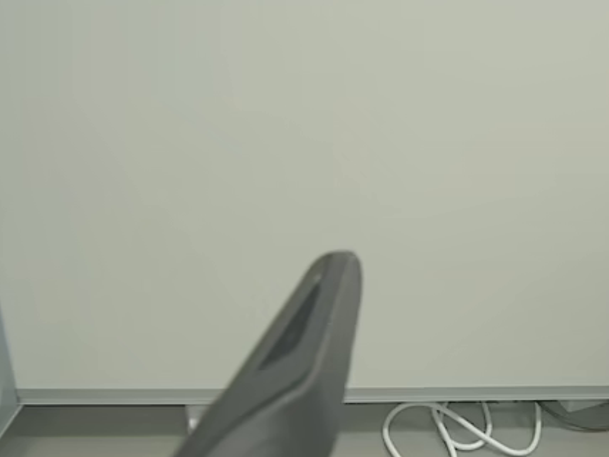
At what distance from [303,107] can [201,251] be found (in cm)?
18.7

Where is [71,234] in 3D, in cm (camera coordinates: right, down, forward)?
(-21.8, 0.6, 77.2)

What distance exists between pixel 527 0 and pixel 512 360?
16.26 inches

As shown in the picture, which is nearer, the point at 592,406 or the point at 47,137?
the point at 47,137

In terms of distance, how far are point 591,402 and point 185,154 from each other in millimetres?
589

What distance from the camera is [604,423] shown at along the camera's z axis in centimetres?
84.5

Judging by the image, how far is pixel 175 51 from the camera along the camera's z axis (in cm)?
68.4

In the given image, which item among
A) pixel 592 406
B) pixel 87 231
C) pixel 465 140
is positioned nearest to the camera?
pixel 465 140

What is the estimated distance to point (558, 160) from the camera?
0.69m

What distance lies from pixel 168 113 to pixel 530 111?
34.3 cm

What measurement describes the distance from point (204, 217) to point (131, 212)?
0.07 meters

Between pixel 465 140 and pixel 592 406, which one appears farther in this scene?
pixel 592 406

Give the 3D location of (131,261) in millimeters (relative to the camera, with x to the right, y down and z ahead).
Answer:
(-166, 33, 779)

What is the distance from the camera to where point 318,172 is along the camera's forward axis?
0.72 meters

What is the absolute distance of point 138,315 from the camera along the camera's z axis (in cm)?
80.5

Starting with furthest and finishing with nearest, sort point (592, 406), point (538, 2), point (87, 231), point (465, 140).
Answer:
point (592, 406), point (87, 231), point (465, 140), point (538, 2)

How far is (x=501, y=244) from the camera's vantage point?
73.3 centimetres

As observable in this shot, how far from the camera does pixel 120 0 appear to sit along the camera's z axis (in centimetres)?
67.1

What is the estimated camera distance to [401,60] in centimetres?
66.2

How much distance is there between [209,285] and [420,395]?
0.27 m

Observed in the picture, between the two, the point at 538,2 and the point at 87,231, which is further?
the point at 87,231

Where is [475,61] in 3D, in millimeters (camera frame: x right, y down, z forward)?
(161, -161, 655)

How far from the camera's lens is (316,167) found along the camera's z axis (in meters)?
0.72
